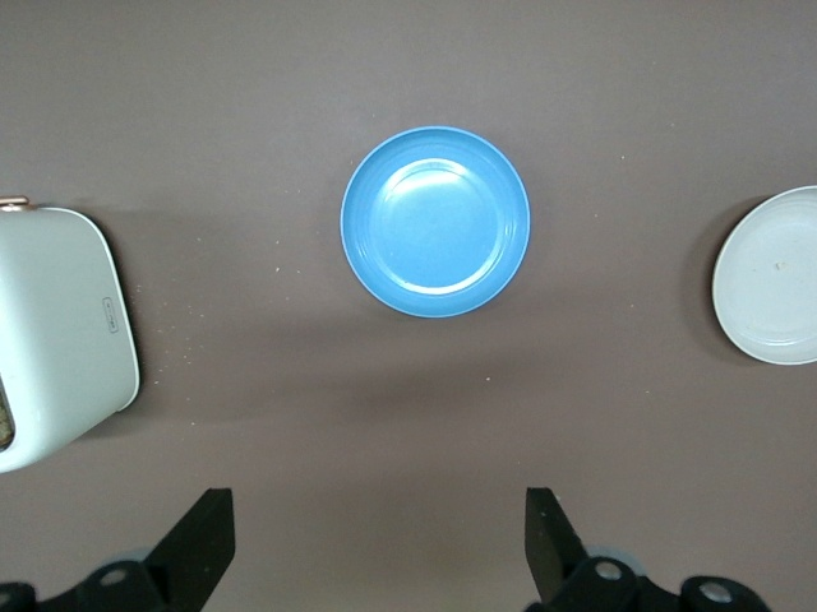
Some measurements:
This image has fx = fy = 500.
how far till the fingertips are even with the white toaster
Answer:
11 inches
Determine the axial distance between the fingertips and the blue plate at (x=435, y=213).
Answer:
15 inches
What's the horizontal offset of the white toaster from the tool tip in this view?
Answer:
left 12 inches
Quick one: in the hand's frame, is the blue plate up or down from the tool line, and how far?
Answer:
up 5 inches
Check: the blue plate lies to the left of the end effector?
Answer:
nope
